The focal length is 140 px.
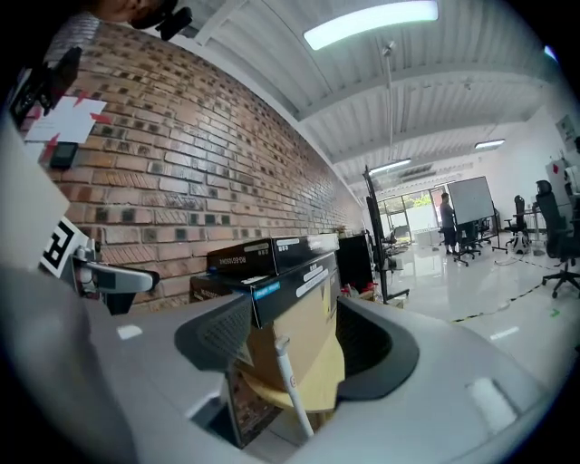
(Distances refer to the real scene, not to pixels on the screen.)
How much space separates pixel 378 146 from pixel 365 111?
3.004ft

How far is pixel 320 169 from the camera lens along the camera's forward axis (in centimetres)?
194.1

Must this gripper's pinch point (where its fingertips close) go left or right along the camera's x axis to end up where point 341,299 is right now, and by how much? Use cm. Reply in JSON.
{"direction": "right", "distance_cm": 4.8}

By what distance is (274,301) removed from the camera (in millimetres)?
243

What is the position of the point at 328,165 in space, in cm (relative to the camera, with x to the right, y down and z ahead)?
(71.5, -125.2, 244.0)

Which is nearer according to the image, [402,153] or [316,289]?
[316,289]

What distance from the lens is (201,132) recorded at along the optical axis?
51.1 cm

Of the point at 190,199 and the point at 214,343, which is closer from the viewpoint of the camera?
the point at 214,343

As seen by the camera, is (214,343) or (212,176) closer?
(214,343)

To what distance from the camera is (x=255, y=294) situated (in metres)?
0.213

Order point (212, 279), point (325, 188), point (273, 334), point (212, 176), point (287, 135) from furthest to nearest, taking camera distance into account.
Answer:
point (325, 188)
point (287, 135)
point (212, 176)
point (212, 279)
point (273, 334)

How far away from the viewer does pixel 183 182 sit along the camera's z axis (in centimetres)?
43.9

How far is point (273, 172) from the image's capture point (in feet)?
3.086

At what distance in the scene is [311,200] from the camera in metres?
1.388

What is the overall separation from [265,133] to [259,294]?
115.2 cm

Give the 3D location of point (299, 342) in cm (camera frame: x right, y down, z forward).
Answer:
(2.0, 27.6, 28.1)

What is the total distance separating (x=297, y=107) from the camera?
60.20 inches

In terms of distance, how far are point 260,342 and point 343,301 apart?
27.0cm

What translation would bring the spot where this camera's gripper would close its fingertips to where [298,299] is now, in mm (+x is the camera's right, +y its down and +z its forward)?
(24, 114, 202)

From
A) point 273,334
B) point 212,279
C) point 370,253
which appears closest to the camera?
point 273,334

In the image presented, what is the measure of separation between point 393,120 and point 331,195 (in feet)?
6.099

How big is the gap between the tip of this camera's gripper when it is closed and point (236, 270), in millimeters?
297

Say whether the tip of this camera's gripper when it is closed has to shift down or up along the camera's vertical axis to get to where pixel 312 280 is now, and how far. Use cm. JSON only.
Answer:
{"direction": "down", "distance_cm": 9.2}

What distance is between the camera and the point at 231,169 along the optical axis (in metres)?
0.643

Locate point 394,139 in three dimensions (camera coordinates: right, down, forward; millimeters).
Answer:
(2050, -1813, 2026)

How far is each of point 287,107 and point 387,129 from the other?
1.942 meters

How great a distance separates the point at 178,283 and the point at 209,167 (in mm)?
501
